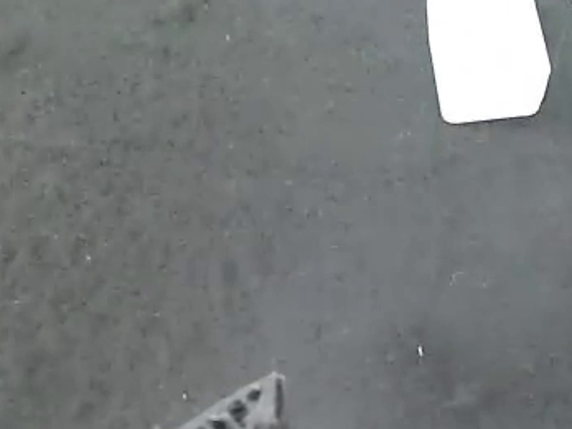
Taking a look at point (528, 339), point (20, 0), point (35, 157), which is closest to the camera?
point (528, 339)

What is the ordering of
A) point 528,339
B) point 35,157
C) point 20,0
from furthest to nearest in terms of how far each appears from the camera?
1. point 20,0
2. point 35,157
3. point 528,339

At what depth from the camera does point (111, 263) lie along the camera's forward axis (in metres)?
0.206

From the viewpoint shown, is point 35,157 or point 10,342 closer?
point 10,342

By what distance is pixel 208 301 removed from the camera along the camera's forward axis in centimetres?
19.9

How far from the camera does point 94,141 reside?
0.222 meters

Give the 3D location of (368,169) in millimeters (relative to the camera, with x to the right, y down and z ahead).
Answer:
(24, -13, 214)

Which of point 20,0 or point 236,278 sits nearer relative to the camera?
point 236,278

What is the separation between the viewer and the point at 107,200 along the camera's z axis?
0.703 ft

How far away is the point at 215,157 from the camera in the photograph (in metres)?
0.219

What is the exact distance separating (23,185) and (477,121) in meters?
0.131

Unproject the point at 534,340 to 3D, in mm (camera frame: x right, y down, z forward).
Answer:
(65, 33, 189)

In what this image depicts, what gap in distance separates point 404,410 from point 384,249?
0.145 ft

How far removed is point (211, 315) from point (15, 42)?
0.107 metres

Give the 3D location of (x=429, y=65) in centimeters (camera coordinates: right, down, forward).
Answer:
(4.3, -4.5, 22.8)

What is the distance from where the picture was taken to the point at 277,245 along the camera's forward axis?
205 millimetres

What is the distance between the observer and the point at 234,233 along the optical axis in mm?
208

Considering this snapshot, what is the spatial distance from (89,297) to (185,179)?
4.2 cm

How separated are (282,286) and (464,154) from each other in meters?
0.065

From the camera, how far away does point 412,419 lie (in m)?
0.180

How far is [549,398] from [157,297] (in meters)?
0.105

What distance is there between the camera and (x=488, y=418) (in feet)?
0.591
